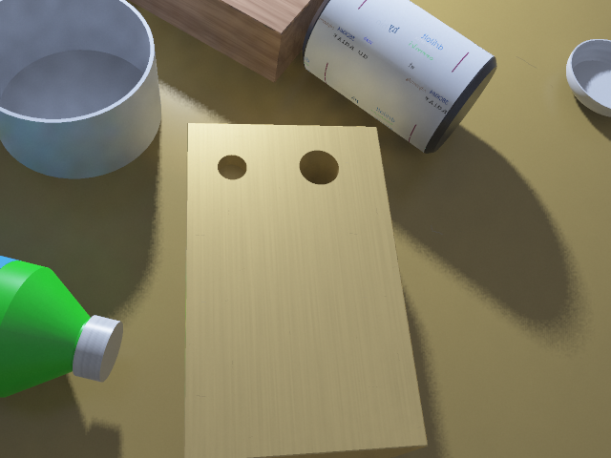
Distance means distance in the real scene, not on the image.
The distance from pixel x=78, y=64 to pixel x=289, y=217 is 201mm.
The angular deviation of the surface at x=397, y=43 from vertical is 62 deg.
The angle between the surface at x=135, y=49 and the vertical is 0 deg.
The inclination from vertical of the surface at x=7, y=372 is 28 deg.
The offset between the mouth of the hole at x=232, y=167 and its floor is 10mm.
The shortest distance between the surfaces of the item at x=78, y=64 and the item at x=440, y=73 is 95mm.
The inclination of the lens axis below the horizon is 62 deg.
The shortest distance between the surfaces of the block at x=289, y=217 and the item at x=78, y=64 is 35mm.
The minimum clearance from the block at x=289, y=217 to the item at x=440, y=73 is 31mm.
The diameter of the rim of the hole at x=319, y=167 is 22mm.
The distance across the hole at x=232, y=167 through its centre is 16mm.
